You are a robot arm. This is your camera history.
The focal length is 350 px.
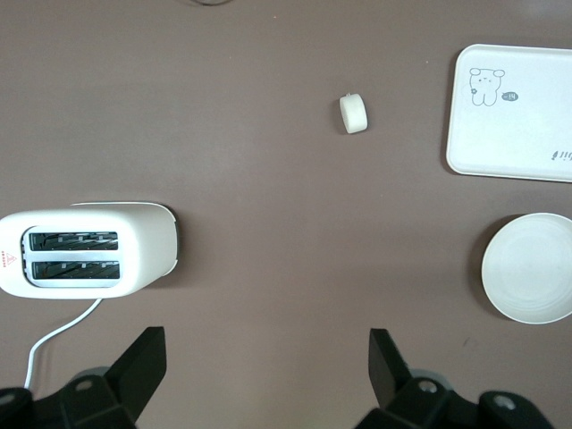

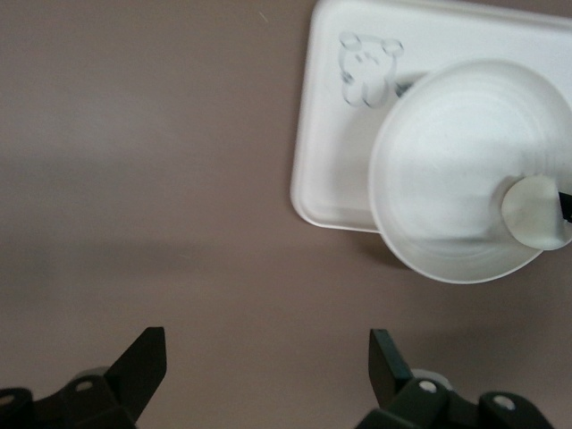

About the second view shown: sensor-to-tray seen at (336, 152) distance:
0.34 m
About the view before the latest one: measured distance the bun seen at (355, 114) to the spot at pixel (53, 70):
0.55 m
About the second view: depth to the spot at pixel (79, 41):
0.31 m
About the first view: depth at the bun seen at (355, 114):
0.57 m
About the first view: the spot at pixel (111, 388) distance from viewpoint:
0.11 m
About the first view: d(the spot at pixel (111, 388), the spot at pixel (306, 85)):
0.58 m
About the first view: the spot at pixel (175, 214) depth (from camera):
0.63 m
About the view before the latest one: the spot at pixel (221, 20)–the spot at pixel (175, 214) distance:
0.35 m
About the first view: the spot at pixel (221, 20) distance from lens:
0.61 m
